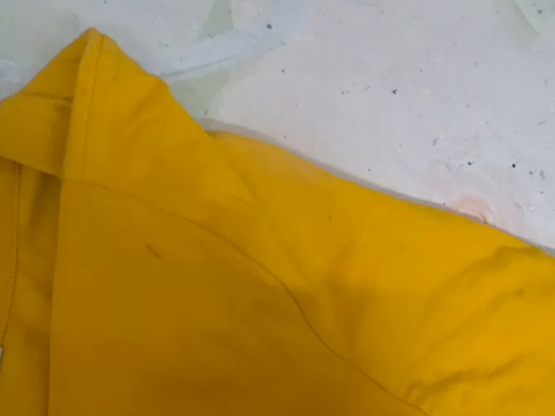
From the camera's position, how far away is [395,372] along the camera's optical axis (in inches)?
10.09

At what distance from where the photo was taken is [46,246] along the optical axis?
236 mm

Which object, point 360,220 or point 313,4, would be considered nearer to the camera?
point 360,220

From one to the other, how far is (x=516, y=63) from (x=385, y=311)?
0.18 metres

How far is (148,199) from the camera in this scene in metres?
0.24

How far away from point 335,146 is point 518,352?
13.3 cm

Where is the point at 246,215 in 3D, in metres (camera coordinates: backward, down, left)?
(-0.243, 0.004, 0.013)

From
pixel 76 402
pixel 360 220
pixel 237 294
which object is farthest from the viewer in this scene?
pixel 360 220

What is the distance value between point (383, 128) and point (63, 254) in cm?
16.8

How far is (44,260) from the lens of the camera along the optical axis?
0.23 meters

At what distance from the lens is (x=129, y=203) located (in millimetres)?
240

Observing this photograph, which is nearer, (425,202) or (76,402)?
(76,402)

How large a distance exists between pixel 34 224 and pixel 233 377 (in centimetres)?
9.8

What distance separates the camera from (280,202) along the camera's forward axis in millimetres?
255

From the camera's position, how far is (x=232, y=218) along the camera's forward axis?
0.24 metres

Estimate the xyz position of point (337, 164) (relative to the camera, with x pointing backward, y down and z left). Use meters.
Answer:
(-0.290, -0.019, -0.031)

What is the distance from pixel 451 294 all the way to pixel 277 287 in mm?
93

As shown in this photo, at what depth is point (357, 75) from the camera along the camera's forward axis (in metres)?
0.31

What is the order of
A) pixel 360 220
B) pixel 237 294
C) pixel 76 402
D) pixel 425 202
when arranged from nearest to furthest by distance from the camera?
pixel 76 402, pixel 237 294, pixel 360 220, pixel 425 202

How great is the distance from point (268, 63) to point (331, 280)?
0.11m

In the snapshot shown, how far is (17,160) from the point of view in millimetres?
234

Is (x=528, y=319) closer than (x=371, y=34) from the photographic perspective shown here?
Yes

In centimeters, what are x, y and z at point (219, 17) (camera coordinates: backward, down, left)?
(-29.8, -8.5, 2.7)
